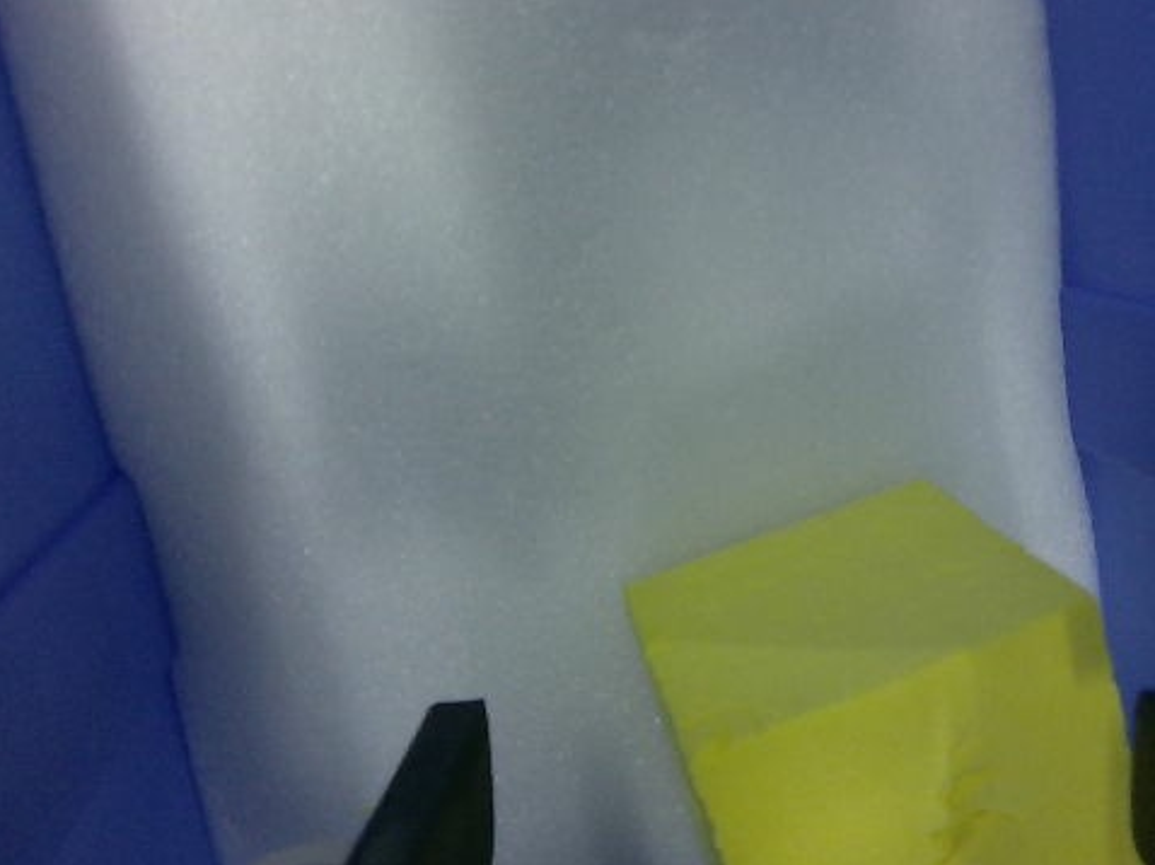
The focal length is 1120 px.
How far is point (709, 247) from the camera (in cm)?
20.2
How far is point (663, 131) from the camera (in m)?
0.197
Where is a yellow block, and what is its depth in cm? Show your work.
Pixel: (907, 711)
Opposite edges: (690, 773), (1112, 678)
Size in pixels = √((1112 − 690)² + (773 − 678)²) = 433 px
Physical size ≈ 6.2 cm
Depth = focal length × physical size ÷ size in pixels = 1120 × 6.2 ÷ 433 = 16.0 cm
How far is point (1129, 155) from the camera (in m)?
0.190
